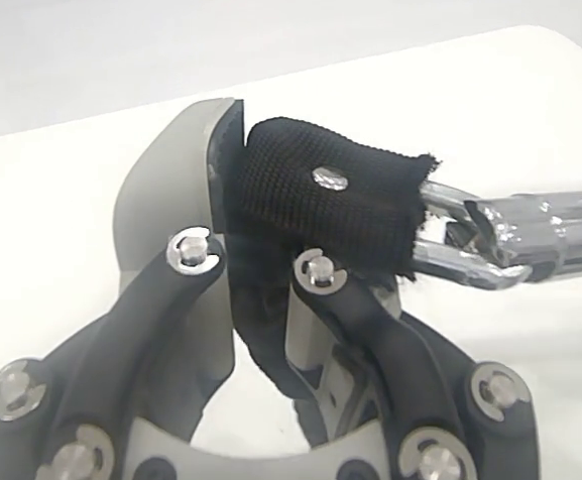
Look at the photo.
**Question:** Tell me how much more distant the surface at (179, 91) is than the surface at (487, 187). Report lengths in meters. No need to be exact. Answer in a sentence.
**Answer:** The surface at (179, 91) sits 1.1 m further back.

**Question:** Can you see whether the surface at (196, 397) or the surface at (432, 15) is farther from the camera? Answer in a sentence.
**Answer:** It's the surface at (432, 15).

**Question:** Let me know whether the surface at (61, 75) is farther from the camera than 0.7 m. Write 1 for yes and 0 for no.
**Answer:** 1

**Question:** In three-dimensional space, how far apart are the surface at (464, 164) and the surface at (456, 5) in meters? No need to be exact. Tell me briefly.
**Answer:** Around 1.8 m.

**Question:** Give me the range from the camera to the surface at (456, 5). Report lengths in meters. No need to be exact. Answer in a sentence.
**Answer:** I'd estimate 2.0 m.

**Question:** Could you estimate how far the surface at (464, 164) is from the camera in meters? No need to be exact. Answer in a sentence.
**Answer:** It's about 0.5 m away.

